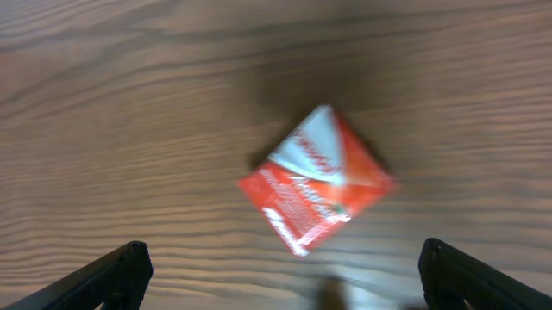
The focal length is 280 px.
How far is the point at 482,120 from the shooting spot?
0.195 m

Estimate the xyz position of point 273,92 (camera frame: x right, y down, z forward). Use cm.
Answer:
(-0.4, -5.4, 23.8)

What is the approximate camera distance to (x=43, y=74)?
0.314 meters

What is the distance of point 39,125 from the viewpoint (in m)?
0.313

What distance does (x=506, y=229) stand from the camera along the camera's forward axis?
0.188 metres

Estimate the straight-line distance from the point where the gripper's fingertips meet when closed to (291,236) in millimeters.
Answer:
99

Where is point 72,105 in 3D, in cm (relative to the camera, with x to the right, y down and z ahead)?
(-22.3, -5.5, 30.0)

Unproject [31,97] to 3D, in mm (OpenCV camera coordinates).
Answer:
(-283, -67, 318)

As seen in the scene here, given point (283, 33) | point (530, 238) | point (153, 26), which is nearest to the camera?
point (530, 238)

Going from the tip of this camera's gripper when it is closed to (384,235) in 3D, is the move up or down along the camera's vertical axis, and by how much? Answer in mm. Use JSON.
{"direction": "down", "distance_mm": 26}

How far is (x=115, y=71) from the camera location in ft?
0.937

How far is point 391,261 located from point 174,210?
0.190 m

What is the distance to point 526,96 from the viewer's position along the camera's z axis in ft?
0.617

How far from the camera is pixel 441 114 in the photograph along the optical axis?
202 mm

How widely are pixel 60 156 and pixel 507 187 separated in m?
0.410

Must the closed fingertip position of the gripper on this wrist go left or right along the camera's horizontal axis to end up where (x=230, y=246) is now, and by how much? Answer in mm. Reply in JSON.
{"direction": "left", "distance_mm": 40}

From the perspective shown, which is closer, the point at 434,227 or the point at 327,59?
the point at 434,227

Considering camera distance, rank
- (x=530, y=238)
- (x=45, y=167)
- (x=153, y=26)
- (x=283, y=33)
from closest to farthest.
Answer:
(x=530, y=238) < (x=283, y=33) < (x=153, y=26) < (x=45, y=167)

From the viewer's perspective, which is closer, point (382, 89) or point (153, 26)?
point (382, 89)

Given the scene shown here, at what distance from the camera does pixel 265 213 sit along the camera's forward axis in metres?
0.199

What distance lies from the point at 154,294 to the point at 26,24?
341mm

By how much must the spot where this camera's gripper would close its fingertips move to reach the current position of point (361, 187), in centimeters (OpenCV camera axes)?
(5.5, -1.3, 8.7)

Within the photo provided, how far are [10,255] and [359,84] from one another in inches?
16.44

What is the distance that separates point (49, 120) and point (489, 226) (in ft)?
1.399

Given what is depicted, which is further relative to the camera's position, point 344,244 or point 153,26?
point 153,26

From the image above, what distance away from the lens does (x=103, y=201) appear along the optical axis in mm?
284

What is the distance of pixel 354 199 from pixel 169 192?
17.1 centimetres
